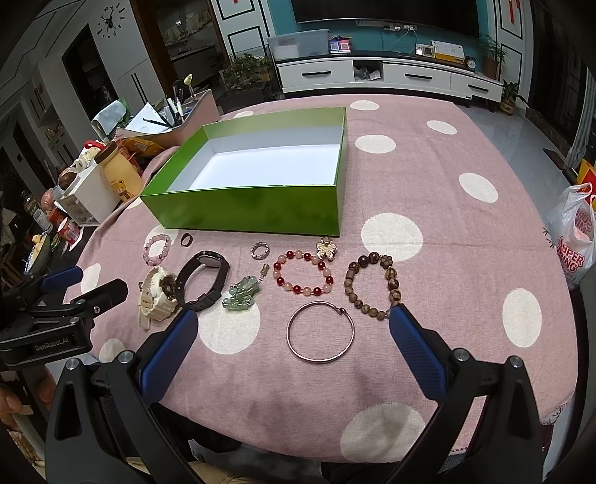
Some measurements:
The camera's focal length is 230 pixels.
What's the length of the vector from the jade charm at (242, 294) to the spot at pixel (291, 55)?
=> 74.1 inches
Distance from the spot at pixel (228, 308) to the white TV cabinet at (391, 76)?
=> 76.4 inches
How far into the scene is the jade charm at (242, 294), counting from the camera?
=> 8.8 inches
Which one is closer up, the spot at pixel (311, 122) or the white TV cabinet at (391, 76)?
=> the spot at pixel (311, 122)
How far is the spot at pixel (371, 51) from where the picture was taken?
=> 53.0 inches
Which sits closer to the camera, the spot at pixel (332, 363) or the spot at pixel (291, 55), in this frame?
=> the spot at pixel (332, 363)
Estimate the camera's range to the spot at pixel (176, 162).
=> 13.0 inches
